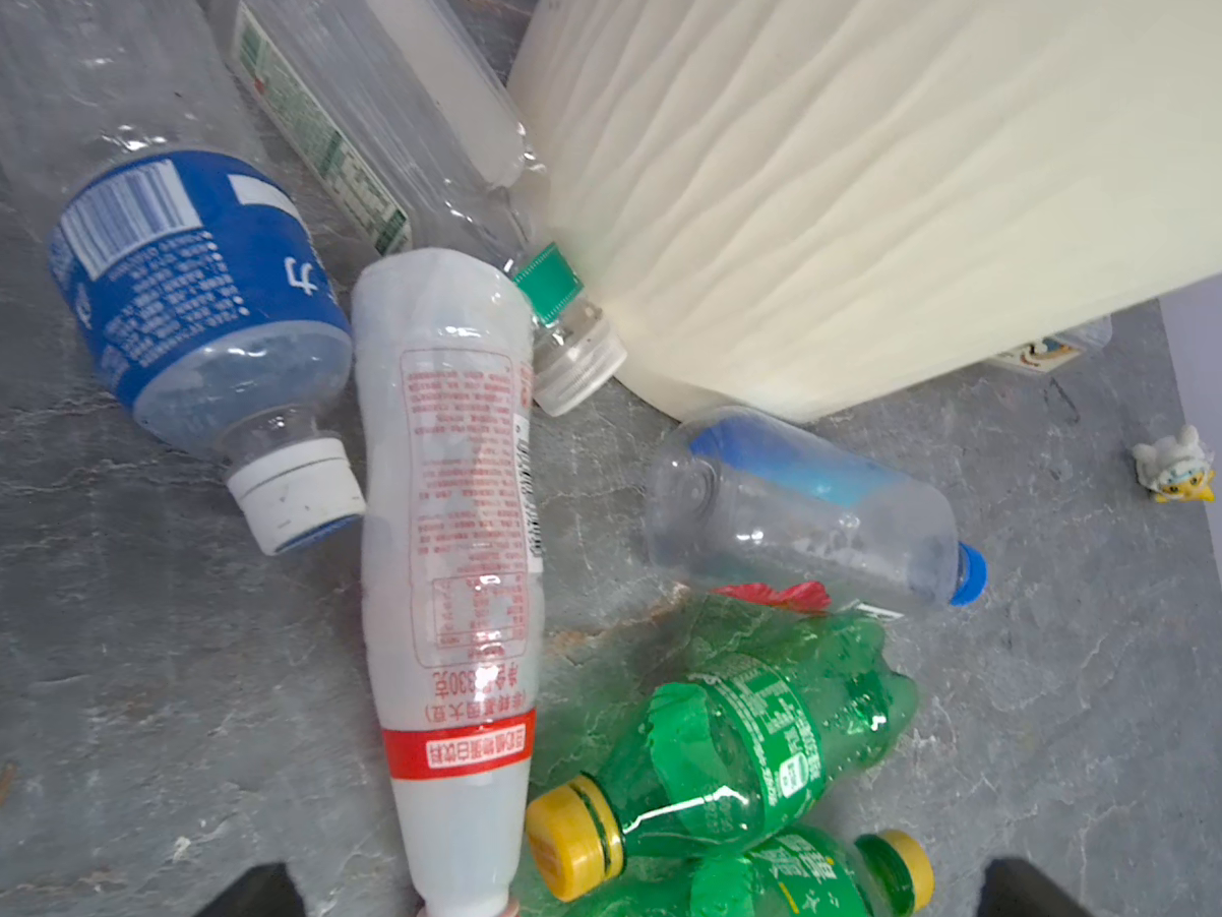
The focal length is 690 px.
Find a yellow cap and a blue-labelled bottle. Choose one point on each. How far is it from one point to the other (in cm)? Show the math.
Yellow cap: at (569, 819), depth ~ 21.1 cm
Blue-labelled bottle: at (773, 514), depth ~ 25.5 cm
Difference in the image plane ~ 11.3 cm
Depth difference = 25.5 - 21.1 = 4.4 cm
Distance = sqrt(difference in the image plane**2 + depth difference**2) = sqrt(11.3**2 + 4.4**2) = 12.1 cm
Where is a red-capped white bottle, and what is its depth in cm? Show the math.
Location: (454, 608)
Edges: (364, 628), (542, 621)
Apparent size = sqrt((542 - 364)**2 + (628 - 621)**2) = 178 px
True size ~ 5.2 cm
Distance = focal length * true size / apparent size = 690 * 5.2 / 178 = 20.2 cm
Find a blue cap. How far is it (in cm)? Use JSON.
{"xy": [976, 561], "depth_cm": 34.2}
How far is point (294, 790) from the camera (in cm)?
21.0
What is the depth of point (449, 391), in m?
0.198
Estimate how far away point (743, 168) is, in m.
0.197
